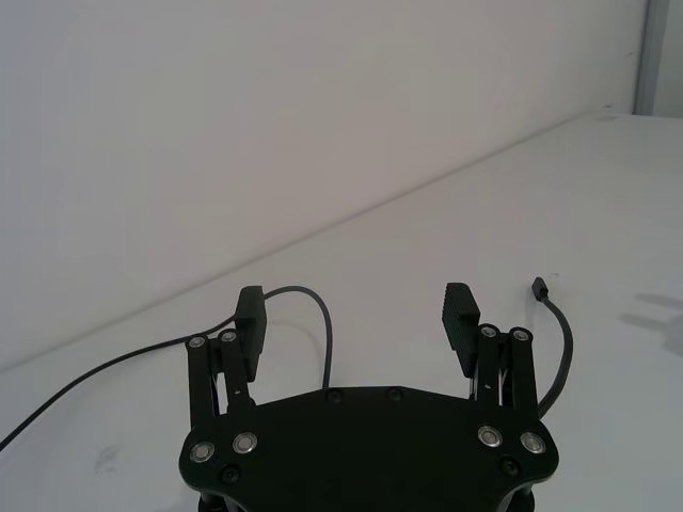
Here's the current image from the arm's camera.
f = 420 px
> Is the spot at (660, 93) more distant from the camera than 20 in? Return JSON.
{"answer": true}
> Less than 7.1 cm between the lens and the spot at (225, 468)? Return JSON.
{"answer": false}
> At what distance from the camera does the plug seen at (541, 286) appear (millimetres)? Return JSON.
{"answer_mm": 387}
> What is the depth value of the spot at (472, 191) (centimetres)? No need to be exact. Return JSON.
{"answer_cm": 61}
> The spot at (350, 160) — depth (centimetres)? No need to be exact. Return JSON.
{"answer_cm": 57}
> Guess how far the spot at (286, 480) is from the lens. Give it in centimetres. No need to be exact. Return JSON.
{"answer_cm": 9}
